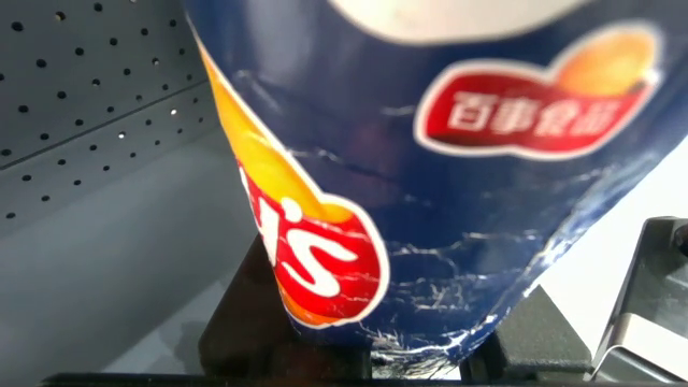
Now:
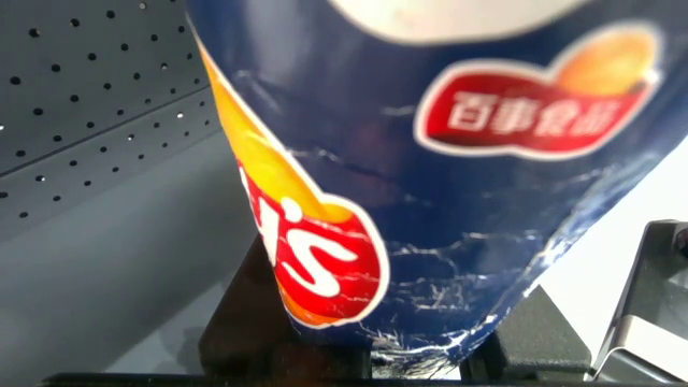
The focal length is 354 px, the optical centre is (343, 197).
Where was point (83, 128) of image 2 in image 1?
[71, 126]
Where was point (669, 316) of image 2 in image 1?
[667, 314]
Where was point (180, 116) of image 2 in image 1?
[173, 113]
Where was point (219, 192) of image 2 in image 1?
[214, 191]
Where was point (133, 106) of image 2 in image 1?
[124, 103]
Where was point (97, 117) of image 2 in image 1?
[86, 115]
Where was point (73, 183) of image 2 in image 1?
[62, 182]
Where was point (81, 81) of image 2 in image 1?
[68, 78]
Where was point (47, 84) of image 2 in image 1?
[33, 80]
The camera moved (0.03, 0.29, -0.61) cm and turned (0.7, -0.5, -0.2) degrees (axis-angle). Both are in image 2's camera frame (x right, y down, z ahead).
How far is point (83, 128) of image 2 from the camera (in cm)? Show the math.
Same point in image 1: (71, 126)
Lens distortion: small
Without the rotation = (71, 126) rotated by (-0.7, 0.5, 0.2) degrees = (77, 130)
Parallax in x = 77 − 83 = -6 px, too small to triangulate
Estimated depth ≈ 28.1 cm
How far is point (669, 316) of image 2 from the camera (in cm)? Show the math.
Same point in image 1: (667, 314)
Lens distortion: small
Without the rotation = (667, 314) rotated by (-0.7, 0.5, 0.2) degrees = (674, 321)
Parallax in x = 674 − 669 = 5 px, too small to triangulate
Estimated depth ≈ 38.8 cm
